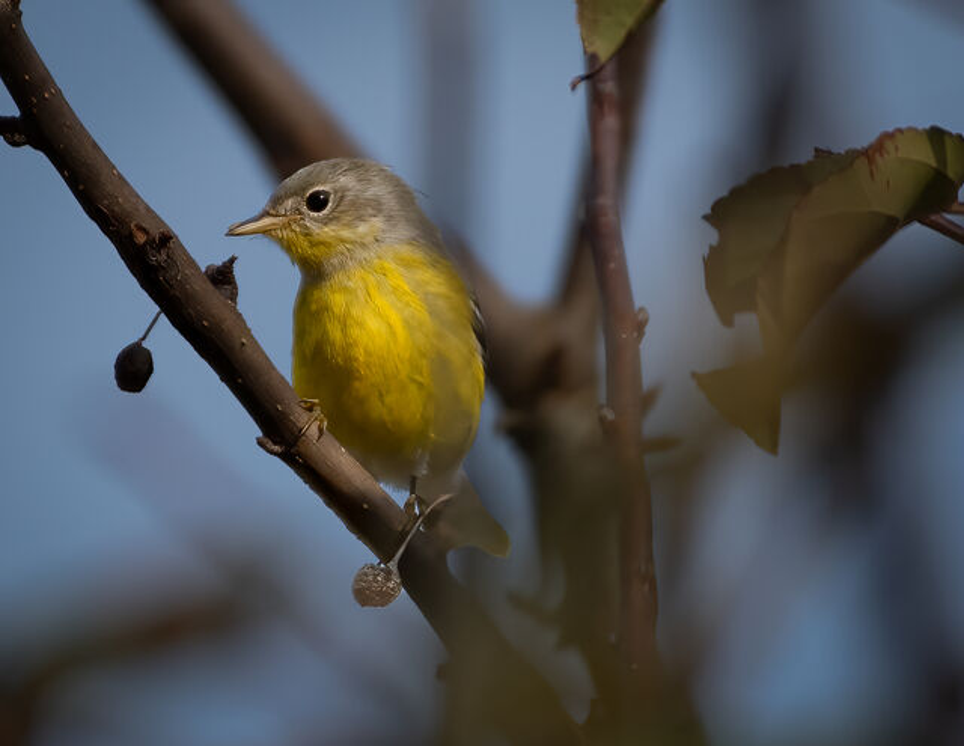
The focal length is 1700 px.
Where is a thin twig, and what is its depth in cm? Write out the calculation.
Location: (622, 379)
Opposite edges: (591, 58), (636, 690)
Apparent size = √((636 − 591)² + (690 − 58)²) = 634 px
Real size ≈ 13.5 cm
Depth = focal length × real size ÷ apparent size = 1700 × 13.5 ÷ 634 = 36.2 cm
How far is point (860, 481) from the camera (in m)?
0.269
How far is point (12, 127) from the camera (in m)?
0.380
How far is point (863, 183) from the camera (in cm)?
35.8
